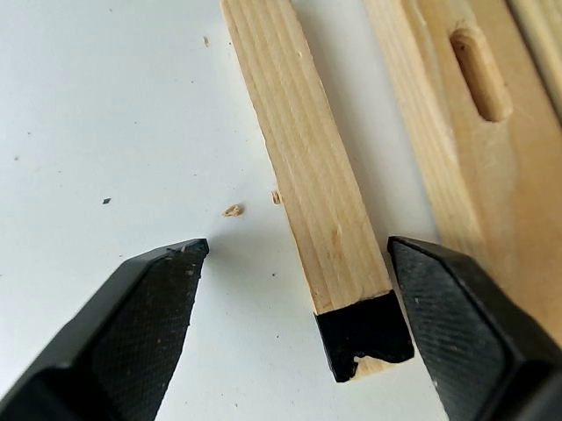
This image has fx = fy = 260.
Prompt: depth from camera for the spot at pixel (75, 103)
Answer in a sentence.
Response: From where the picture was taken, the spot at pixel (75, 103) is about 3.8 inches away.

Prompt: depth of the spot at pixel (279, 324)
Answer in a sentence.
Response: The camera is separated from the spot at pixel (279, 324) by 3.5 inches.

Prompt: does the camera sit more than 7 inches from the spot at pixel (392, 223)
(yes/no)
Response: no

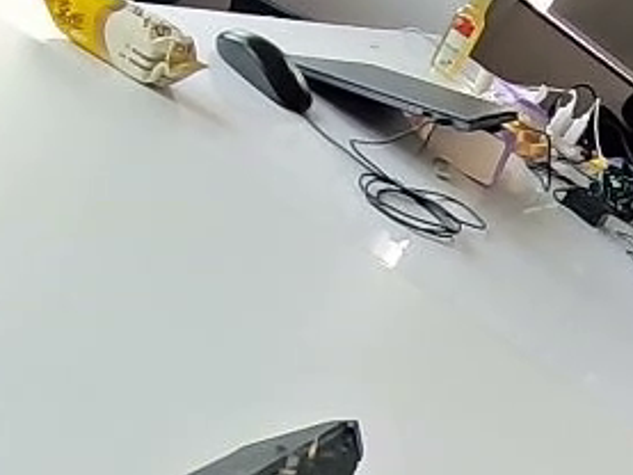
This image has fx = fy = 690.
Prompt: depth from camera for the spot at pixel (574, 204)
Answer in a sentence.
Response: From where the picture was taken, the spot at pixel (574, 204) is about 43.2 inches away.

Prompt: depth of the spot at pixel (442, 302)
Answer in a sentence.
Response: The camera is separated from the spot at pixel (442, 302) by 20.5 inches.

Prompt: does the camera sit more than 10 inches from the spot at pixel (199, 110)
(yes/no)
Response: yes

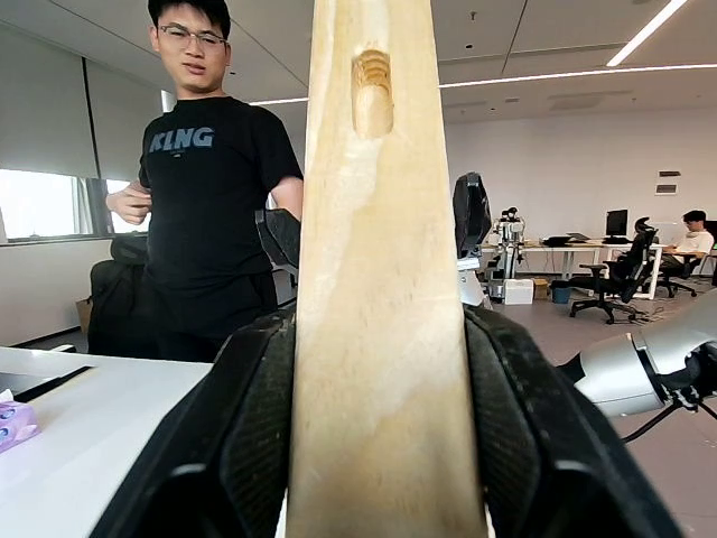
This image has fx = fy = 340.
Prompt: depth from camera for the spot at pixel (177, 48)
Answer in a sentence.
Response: From where the picture was taken, the spot at pixel (177, 48) is about 32.3 inches away.

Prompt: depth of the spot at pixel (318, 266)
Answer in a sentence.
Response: The camera is separated from the spot at pixel (318, 266) by 3.1 inches.

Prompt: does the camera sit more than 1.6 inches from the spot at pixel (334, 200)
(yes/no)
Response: yes

